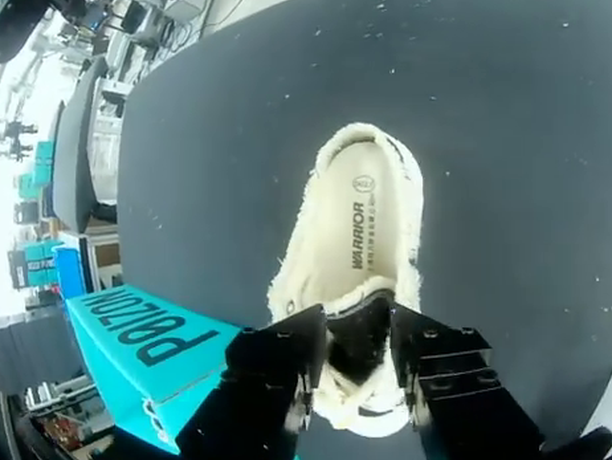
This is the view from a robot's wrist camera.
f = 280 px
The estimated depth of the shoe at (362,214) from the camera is 0.17 metres.
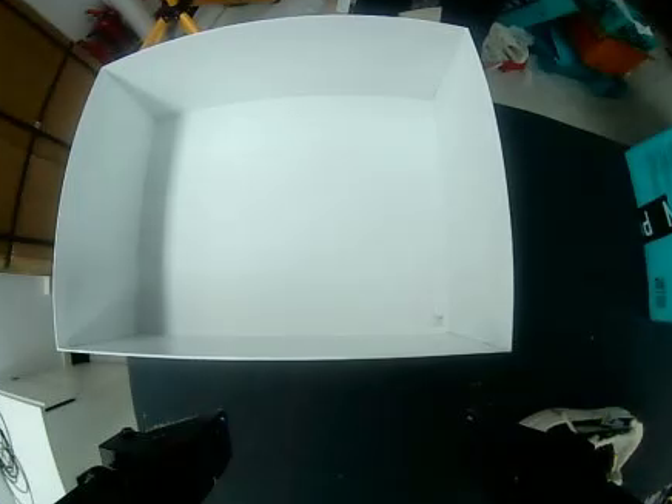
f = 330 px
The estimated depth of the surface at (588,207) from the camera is 0.36 metres.
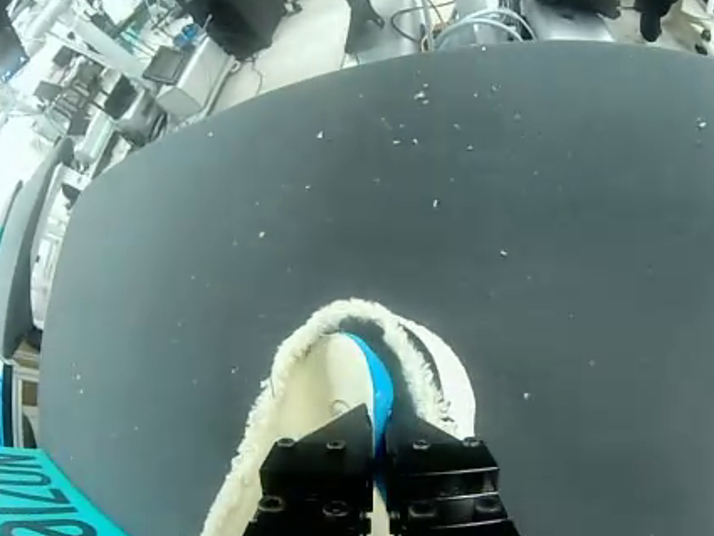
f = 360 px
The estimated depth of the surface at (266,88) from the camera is 1.55 metres.
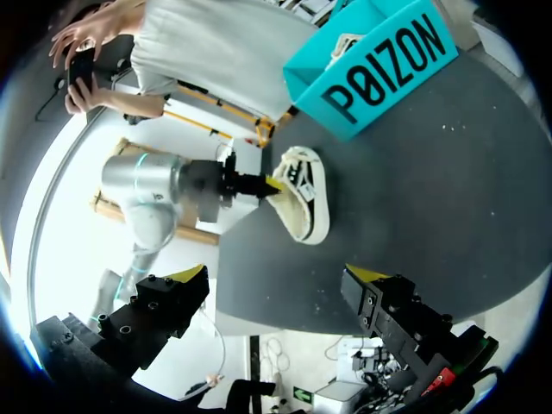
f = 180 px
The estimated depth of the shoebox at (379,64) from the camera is 0.21 metres.
